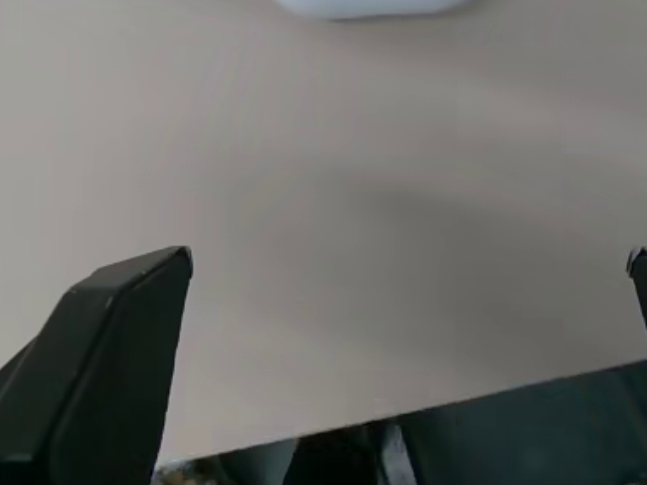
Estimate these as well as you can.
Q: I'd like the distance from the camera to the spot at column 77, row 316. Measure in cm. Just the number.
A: 7.2
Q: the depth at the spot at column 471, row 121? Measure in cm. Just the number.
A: 14.7
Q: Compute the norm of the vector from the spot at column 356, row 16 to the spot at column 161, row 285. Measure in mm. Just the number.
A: 81
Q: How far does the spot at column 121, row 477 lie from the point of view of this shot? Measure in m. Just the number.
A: 0.072
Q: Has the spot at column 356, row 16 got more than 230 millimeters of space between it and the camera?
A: nope
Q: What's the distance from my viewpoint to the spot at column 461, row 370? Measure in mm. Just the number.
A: 157
